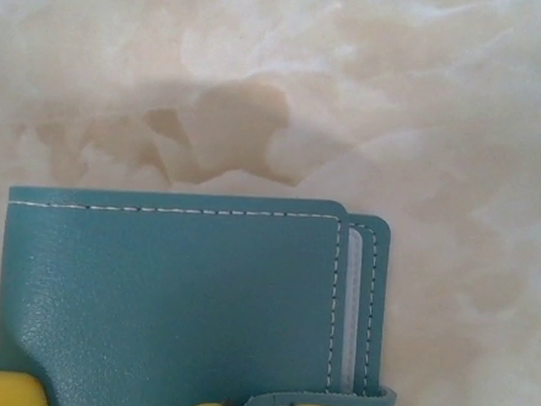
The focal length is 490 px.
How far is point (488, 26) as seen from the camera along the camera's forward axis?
0.383ft

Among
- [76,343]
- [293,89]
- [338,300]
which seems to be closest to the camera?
[76,343]

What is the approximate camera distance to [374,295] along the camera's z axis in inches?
4.59

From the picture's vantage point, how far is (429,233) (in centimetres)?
11.7

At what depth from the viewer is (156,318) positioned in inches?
3.50

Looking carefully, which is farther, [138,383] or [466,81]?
[466,81]

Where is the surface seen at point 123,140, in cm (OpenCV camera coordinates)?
(-4.1, -1.7, 13.7)

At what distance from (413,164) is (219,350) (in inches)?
2.53

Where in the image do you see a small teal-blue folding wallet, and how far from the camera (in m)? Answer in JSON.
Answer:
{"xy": [172, 302], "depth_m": 0.090}

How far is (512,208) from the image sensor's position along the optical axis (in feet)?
0.372

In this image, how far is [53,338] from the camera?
0.278 ft

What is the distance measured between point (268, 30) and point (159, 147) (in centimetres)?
4.2

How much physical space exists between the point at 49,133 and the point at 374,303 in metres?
0.104

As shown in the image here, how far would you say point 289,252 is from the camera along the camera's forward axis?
0.326 ft

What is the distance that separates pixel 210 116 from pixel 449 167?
0.062 metres

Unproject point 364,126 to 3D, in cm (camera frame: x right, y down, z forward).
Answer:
(2.3, -1.9, 12.2)

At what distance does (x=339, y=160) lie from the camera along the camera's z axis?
0.123 m

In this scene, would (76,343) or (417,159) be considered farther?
(417,159)
